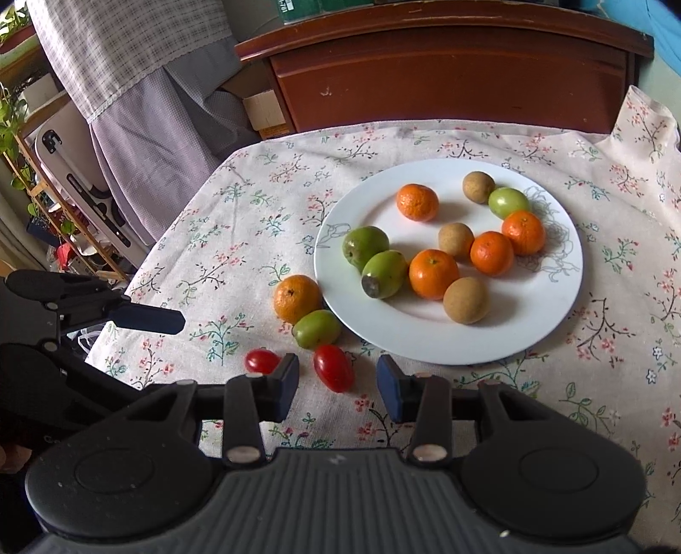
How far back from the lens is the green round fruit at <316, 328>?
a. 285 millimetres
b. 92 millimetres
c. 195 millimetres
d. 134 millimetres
c
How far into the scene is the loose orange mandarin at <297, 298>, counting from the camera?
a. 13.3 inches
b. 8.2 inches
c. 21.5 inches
b
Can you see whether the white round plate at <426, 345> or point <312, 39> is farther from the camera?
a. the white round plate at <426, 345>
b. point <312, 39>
b
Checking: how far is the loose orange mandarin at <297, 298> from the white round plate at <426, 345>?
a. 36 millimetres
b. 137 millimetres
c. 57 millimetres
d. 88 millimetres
d
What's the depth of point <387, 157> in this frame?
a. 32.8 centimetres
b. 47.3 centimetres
a
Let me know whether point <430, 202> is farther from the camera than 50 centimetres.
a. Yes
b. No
b
